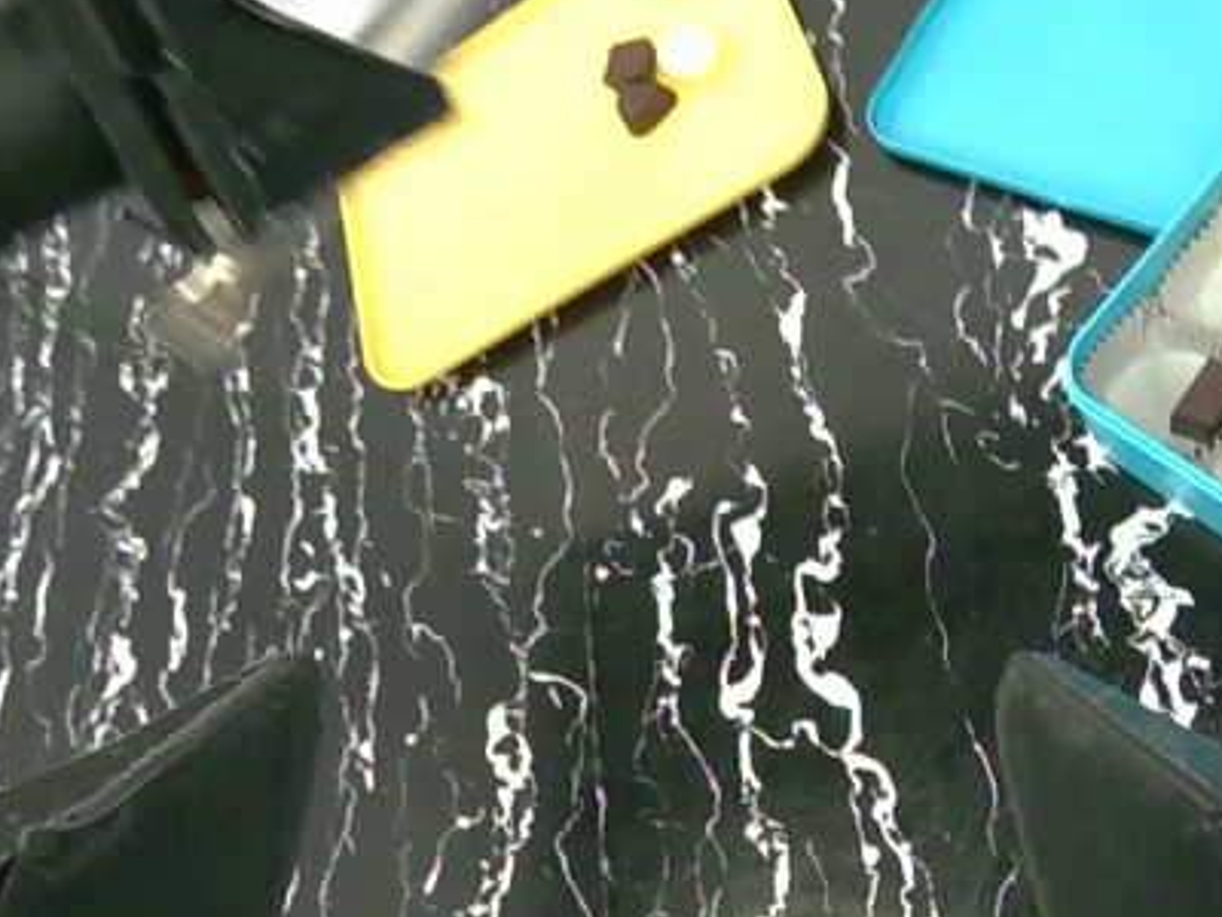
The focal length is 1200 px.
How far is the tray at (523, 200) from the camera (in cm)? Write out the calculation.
Real size ≈ 30.6 cm
Opposite edges: (353, 260), (785, 1)
Apparent size = sqrt((785 - 353)^2 + (260 - 1)^2) = 504 px
Distance from the camera = focal length * real size / apparent size = 1200 * 30.6 / 504 = 72.9 cm
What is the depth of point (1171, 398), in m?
0.478
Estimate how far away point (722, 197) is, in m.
0.624
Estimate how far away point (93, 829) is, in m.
0.091
